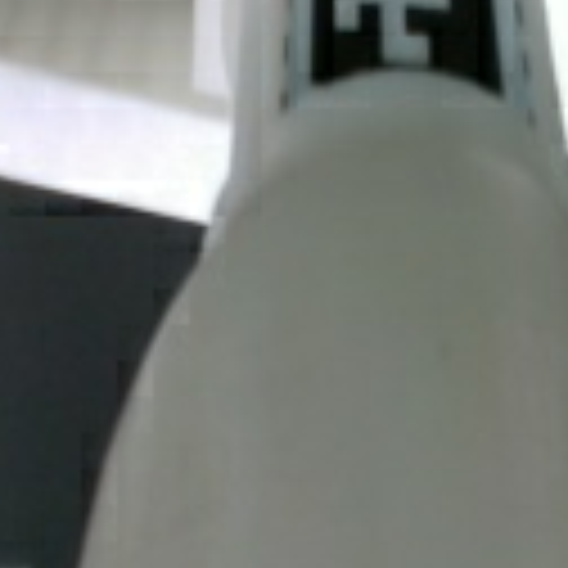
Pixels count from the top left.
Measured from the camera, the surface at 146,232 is 0.230 meters away.
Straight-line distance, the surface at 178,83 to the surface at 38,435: 0.131 meters.
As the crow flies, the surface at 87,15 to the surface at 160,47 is 0.018 meters.
